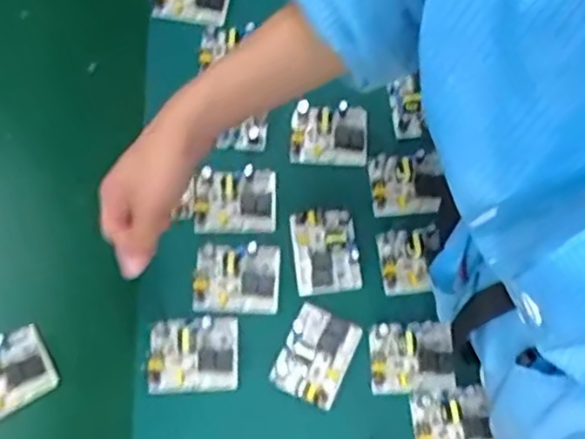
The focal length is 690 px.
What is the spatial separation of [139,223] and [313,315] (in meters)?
0.201

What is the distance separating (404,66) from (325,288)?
0.267 meters

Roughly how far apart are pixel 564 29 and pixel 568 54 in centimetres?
1.4

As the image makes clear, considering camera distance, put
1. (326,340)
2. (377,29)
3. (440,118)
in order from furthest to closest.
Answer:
(326,340)
(377,29)
(440,118)

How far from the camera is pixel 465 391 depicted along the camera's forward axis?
64.9 cm

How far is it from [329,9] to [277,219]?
293mm

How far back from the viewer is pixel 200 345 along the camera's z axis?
2.188ft

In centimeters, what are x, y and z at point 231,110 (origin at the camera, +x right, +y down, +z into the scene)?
(-4.3, -8.0, 50.9)

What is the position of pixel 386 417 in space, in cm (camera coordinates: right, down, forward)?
(10.5, 21.7, 76.4)

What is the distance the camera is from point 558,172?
0.345 meters

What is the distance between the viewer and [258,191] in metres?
0.724

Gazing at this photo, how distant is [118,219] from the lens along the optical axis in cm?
55.8

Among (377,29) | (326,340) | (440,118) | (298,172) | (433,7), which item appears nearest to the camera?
(433,7)

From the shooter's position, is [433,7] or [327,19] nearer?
[433,7]

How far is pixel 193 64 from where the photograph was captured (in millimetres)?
834

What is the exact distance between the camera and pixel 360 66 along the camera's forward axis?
48.3 centimetres

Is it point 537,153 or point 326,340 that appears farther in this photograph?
point 326,340

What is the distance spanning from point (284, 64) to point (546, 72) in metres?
0.242

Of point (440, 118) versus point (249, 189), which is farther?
point (249, 189)

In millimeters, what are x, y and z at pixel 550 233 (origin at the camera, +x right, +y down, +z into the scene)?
(145, 8, 380)

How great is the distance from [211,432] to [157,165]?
34.1cm

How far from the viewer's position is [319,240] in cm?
70.8

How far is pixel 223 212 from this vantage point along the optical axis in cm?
71.4
